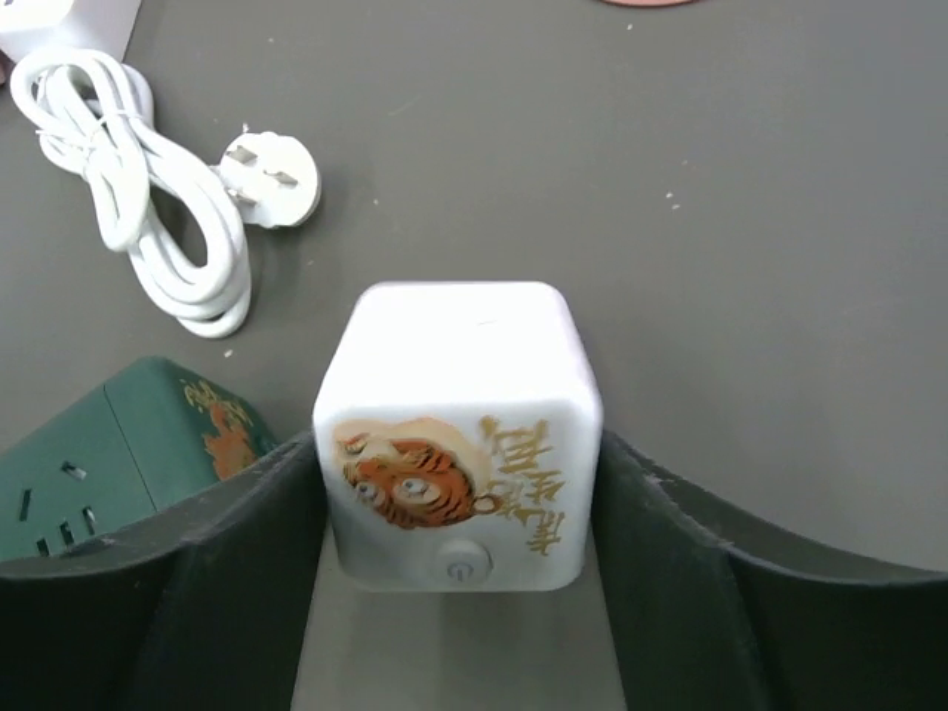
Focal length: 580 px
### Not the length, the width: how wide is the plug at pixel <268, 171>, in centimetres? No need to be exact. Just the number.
3

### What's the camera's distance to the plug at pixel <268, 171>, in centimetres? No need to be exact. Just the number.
21

